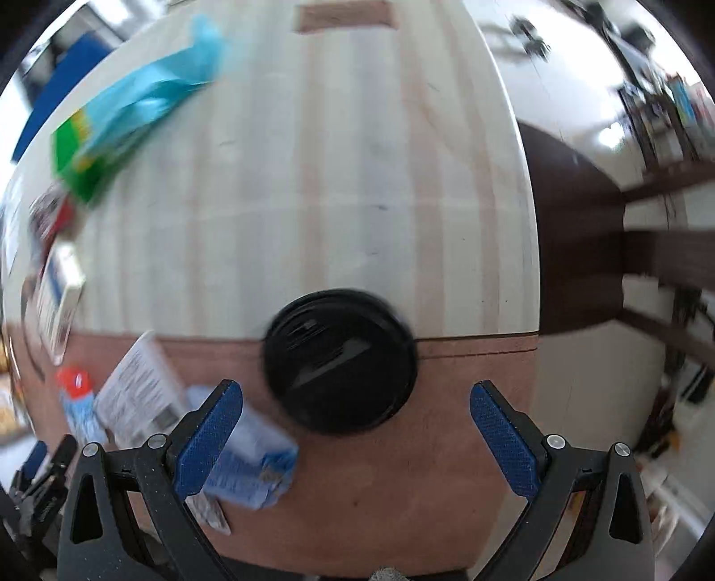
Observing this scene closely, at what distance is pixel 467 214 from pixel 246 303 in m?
0.133

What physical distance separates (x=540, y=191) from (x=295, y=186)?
1.620 ft

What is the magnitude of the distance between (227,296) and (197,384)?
6.8cm

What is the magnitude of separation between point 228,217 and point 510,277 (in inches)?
6.58

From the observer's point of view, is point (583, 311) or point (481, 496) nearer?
point (481, 496)

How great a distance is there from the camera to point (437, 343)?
146 millimetres

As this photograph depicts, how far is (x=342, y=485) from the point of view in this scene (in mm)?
162

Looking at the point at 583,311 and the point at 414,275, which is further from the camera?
the point at 583,311

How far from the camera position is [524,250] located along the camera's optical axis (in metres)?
0.136

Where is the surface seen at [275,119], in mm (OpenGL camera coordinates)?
(-49, 113, -136)

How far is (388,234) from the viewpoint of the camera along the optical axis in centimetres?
14.1

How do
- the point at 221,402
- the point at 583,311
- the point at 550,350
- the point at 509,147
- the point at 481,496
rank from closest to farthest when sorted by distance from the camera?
the point at 221,402, the point at 509,147, the point at 481,496, the point at 583,311, the point at 550,350

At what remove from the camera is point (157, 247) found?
150 mm

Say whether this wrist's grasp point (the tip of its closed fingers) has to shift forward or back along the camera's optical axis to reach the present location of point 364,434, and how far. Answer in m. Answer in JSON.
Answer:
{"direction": "forward", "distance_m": 0.026}

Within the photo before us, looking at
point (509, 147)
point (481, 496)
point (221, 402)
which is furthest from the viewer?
point (481, 496)

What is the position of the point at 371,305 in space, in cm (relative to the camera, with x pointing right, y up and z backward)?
(0.8, 0.0, -13.9)

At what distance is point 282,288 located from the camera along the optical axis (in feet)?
0.486

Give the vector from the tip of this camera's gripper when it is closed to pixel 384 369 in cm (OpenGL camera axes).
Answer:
(1.3, 0.3, -0.7)

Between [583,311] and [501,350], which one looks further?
[583,311]

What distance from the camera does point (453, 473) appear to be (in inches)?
6.15

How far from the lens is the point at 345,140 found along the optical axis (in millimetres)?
136

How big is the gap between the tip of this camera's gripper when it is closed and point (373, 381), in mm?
11

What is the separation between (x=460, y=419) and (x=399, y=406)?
4.5cm

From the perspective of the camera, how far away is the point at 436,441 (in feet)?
0.504

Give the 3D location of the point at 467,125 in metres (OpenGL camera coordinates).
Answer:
(0.066, 0.106, -0.129)

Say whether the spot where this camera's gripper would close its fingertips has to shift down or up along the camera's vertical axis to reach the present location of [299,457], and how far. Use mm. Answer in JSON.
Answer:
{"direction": "down", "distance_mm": 66}

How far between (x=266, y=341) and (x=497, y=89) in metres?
0.217
